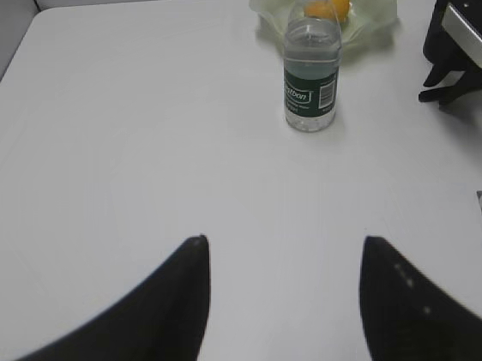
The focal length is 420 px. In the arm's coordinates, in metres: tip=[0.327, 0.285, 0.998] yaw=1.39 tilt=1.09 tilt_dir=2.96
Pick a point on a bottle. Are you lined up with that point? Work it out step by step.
Bottle: pixel (313, 32)
Spot straight below the gripper: below the image
Offset right in the image ~ 0.031 m
Offset up in the image ~ 0.296 m
Image right, in the arm's axes = (cos(yaw), sin(yaw)) = (cos(1.39), sin(1.39)) = (0.180, 0.984)
Image up, in the arm's axes = (-sin(yaw), cos(yaw)) = (-0.984, 0.180)
Move = offset right * image right + offset up * image up = 0.031 * (0.180, 0.984) + 0.296 * (-0.984, 0.180) = (-0.286, 0.084) m
Goal = tip + move = (0.327, 0.285) + (-0.286, 0.084) = (0.041, 0.369) m
Length of the move = sqrt((-0.286)**2 + 0.084**2) = 0.298 m
Lined up (within 0.02 m)? 0.298 >= 0.02, so no
